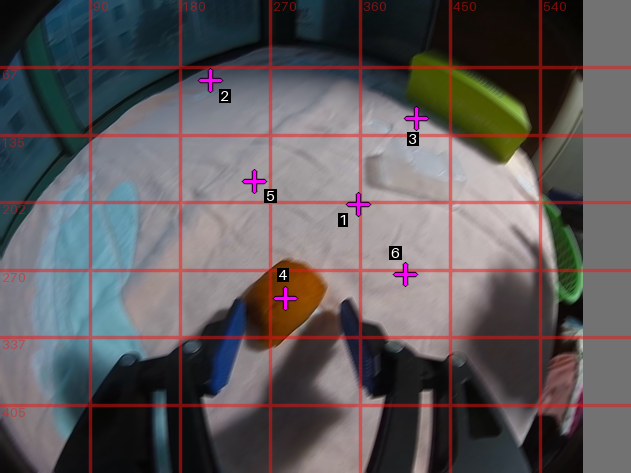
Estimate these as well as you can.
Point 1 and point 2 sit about 373 millimetres from each other.
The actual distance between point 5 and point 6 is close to 135 millimetres.
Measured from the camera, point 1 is 165 millimetres away.
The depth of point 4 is 113 millimetres.
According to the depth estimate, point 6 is 137 millimetres from the camera.
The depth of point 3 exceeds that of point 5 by 66 millimetres.
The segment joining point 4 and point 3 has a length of 304 millimetres.
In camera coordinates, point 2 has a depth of 311 millimetres.
